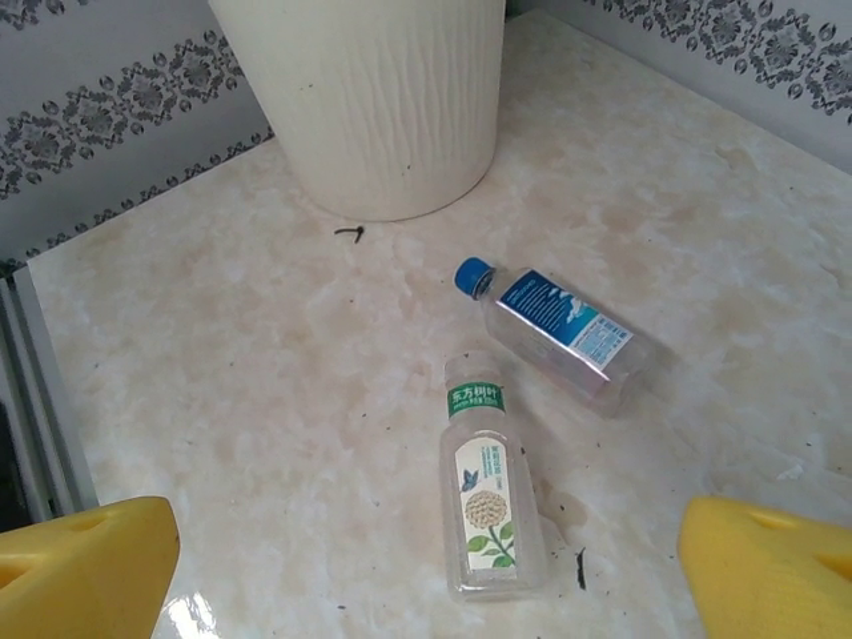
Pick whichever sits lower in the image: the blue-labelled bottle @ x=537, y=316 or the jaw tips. the jaw tips
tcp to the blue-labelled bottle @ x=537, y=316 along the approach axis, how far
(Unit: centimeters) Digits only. 27.5
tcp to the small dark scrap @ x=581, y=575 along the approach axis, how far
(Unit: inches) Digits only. 6.4
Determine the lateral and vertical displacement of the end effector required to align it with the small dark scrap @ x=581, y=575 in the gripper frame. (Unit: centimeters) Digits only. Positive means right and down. (9.9, 21.8)
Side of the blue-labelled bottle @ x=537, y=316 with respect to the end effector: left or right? right
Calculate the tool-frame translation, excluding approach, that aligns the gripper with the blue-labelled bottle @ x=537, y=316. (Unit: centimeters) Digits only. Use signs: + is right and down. (8.1, 8.7)
